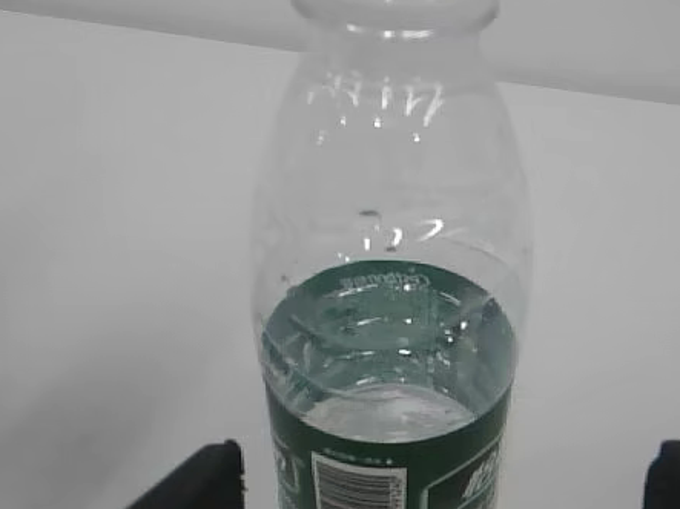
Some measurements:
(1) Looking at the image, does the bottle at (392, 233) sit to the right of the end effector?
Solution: No
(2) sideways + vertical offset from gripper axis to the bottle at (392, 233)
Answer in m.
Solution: 0.018 m left; 0.034 m down
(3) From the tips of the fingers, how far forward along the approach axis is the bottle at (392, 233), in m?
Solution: Approximately 0.217 m
